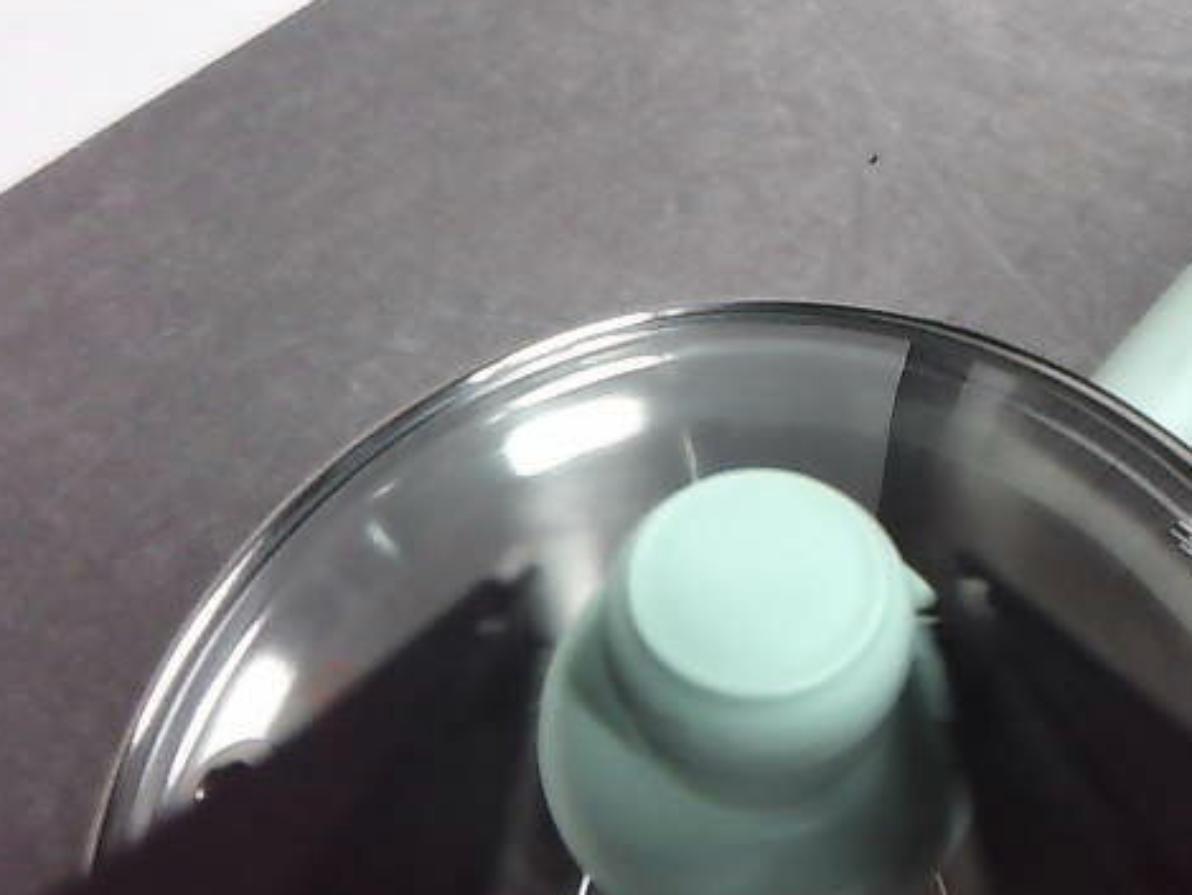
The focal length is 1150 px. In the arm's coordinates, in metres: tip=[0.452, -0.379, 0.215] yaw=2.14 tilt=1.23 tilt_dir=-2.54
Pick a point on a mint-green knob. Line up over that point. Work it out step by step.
Mint-green knob: pixel (758, 619)
Where the gripper would land: (747, 594)
Offset right in the picture ≈ 0.002 m
Offset up in the picture ≈ -0.011 m
Picture right, in the arm's axes = (cos(yaw), sin(yaw)) = (cos(2.14), sin(2.14)) = (-0.539, 0.842)
Picture up, in the arm's axes = (-sin(yaw), cos(yaw)) = (-0.842, -0.539)
Move = offset right * picture right + offset up * picture up = 0.002 * (-0.539, 0.842) + (-0.011) * (-0.842, -0.539) = (0.008, 0.008) m
New position = tip + move = (0.452, -0.379) + (0.008, 0.008) = (0.460, -0.371) m
Length of the move = sqrt(0.008^2 + 0.008^2) = 0.011 m
Lined up already (within 0.02 m)? 0.011 < 0.02, so yes
